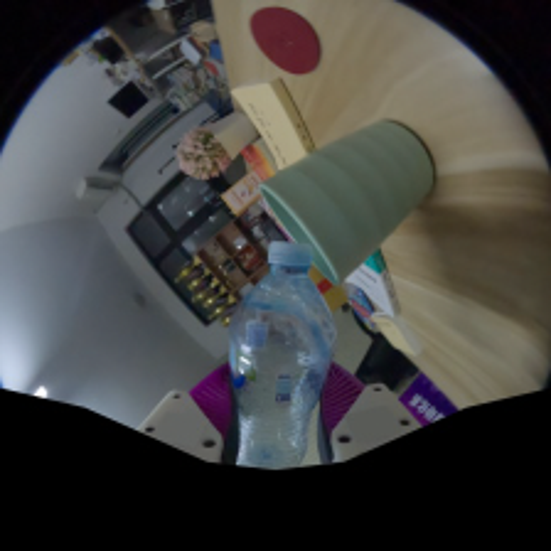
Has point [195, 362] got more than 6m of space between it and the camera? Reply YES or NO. NO.
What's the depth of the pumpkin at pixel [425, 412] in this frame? I don't see any pumpkin in this image.
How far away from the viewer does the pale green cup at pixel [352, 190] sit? About 0.10m from the camera.
